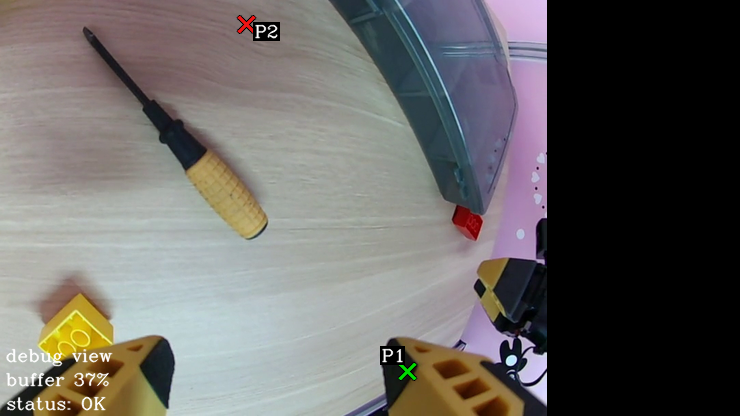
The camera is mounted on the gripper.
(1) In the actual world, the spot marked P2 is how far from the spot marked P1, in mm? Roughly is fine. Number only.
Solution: 191
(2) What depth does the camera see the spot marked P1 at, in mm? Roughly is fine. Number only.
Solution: 71
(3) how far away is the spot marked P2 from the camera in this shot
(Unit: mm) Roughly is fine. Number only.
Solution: 147
